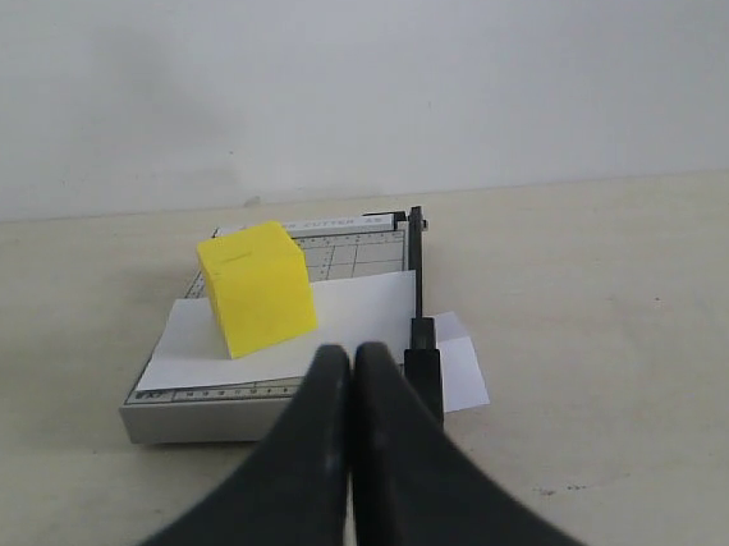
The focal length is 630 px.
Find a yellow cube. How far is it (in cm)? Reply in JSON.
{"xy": [256, 275], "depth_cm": 39.9}
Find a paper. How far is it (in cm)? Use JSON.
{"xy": [361, 310], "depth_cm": 44.4}
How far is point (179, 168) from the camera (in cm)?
71.1
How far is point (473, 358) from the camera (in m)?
0.439
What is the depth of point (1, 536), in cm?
36.0
